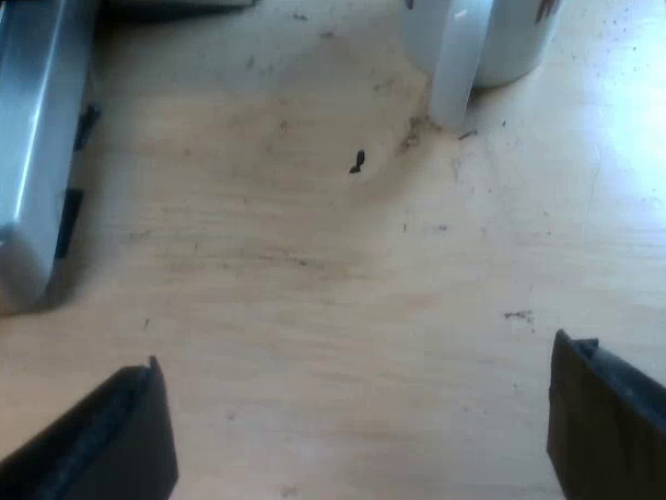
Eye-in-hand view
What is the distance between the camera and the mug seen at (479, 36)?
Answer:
I'd say 10.4 inches.
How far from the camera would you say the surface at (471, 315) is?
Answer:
It's roughly 11.4 inches from the lens.
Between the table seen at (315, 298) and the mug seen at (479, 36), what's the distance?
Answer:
Estimated: 5.1 inches.
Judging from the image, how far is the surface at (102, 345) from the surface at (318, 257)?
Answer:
Close to 4.1 inches.
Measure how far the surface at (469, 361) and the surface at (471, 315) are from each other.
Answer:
0.8 inches or so.
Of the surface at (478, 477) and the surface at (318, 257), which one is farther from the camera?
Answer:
The surface at (318, 257), it's more distant.
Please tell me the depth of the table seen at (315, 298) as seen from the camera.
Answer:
11.8 inches, roughly.
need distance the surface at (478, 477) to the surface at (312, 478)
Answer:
roughly 2.6 inches
